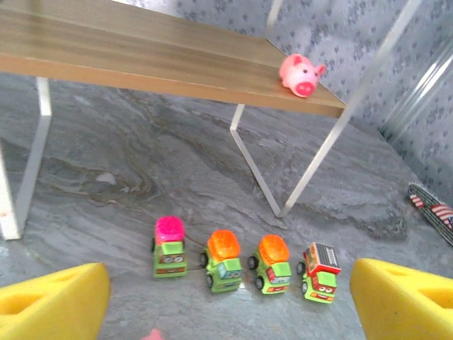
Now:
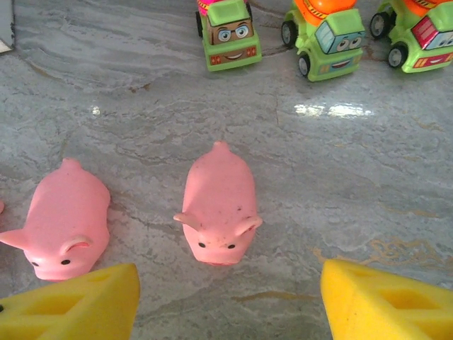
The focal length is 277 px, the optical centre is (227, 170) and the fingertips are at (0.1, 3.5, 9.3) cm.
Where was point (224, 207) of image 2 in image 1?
out of view
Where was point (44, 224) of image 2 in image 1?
out of view
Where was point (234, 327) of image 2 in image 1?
out of view
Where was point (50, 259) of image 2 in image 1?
out of view
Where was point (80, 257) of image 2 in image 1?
out of view
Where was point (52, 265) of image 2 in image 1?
out of view
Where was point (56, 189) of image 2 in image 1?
out of view
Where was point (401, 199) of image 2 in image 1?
out of view
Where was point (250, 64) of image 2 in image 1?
[179, 275]
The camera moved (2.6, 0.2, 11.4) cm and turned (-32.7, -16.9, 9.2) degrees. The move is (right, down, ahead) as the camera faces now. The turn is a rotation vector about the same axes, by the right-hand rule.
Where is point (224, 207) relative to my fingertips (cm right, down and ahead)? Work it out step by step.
In image 1: out of view, so can't triangulate
Estimated depth ≈ 10.6 cm
Right of the camera = (x − centre x) × depth ÷ focal length = (224 − 227) × 10.6 ÷ 277 = -0.1 cm
Down from the camera = (y − centre y) × depth ÷ focal length = (207 − 170) × 10.6 ÷ 277 = 1.4 cm
From the fingertips = (right, down, depth) − fingertips = (-0.1, 1.4, 10.6) − (0.1, 3.5, 9.3) = (-0.2, -2.1, 1.3) cm
Between the fingers? no
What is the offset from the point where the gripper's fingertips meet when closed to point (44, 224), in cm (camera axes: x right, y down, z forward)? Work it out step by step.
In image 1: out of view, so can't triangulate
Estimated depth ≈ 10.5 cm
Right of the camera = (x − centre x) × depth ÷ focal length = (44 − 227) × 10.5 ÷ 277 = -6.9 cm
Down from the camera = (y − centre y) × depth ÷ focal length = (224 − 170) × 10.5 ÷ 277 = 2.0 cm
From the fingertips = (right, down, depth) − fingertips = (-6.9, 2.0, 10.5) − (0.1, 3.5, 9.3) = (-7.0, -1.5, 1.2) cm
Between the fingers? no
